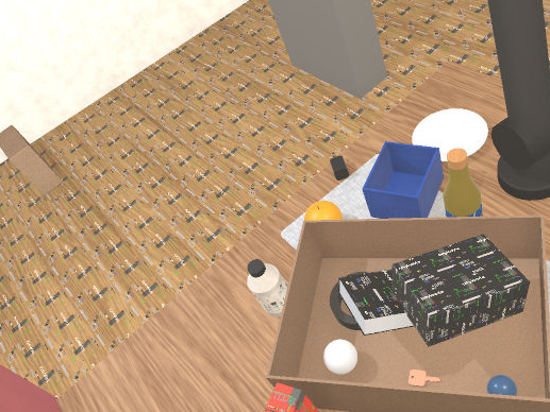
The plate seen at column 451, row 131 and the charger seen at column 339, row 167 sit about 9.9 inches from each other.
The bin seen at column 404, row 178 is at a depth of 45.6 inches.
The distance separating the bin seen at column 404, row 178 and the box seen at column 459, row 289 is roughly 15.8 inches.
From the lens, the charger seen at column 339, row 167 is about 47.3 inches away.
